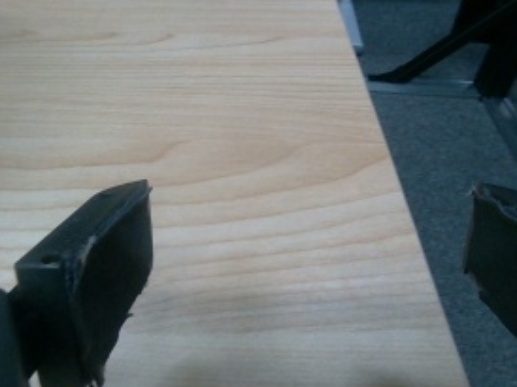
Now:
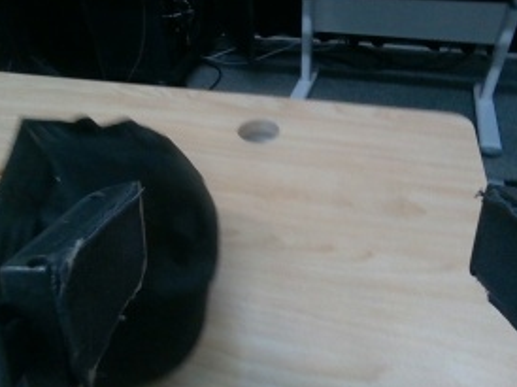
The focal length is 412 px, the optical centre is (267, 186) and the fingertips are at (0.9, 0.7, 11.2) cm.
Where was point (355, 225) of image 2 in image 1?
[153, 11]
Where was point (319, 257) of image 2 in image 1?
[95, 44]
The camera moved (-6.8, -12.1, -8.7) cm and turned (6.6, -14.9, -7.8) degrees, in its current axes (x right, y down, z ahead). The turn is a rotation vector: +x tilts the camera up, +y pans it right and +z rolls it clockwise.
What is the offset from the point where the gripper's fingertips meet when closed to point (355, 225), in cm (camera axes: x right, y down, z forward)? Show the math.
Match in image 1: (153, 11)
Lens distortion: small
Without the rotation = (153, 11) rotated by (-6.6, 14.9, 7.8) degrees = (285, 63)
Parallax in y = 63 - 225 = -162 px
Pixels from centre = 63 - 186 = -123 px
Depth = (focal length * move down - pixels from centre * move ahead) / parallax = (412 * (-12.1) - (-123) * (-8.7)) / (-162) = (-4985.2 - 1070.1) / (-162) = -6055.3 / (-162) = 37.4 cm
Right of the camera = (x - centre x) * depth / focal length = (355 - 267) * 37.4 / 412 = 8.0 cm
Down from the camera = (y - centre y) * depth / focal length = (225 - 186) * 37.4 / 412 = 3.5 cm
From the fingertips = (right, down, depth) - fingertips = (8.0, 3.5, 37.4) - (0.9, 0.7, 11.2) = (7.1, 2.8, 26.2) cm
If I closed now, would that point be between the fingertips? no
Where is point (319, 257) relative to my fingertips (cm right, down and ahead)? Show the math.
Match in image 1: (95, 44)
Lens distortion: small
Without the rotation = (95, 44) rotated by (-6.6, 14.9, 7.8) degrees = (230, 90)
Parallax in y = 90 - 257 = -167 px
Pixels from centre = 90 - 186 = -96 px
Depth = (focal length * move down - pixels from centre * move ahead) / parallax = (412 * (-12.1) - (-96) * (-8.7)) / (-167) = (-4985.2 - 835.2) / (-167) = -5820.4 / (-167) = 34.9 cm
Right of the camera = (x - centre x) * depth / focal length = (319 - 267) * 34.9 / 412 = 4.4 cm
Down from the camera = (y - centre y) * depth / focal length = (257 - 186) * 34.9 / 412 = 6.0 cm
From the fingertips = (right, down, depth) - fingertips = (4.4, 6.0, 34.9) - (0.9, 0.7, 11.2) = (3.5, 5.3, 23.7) cm
If I closed now, would that point be between the fingertips? no
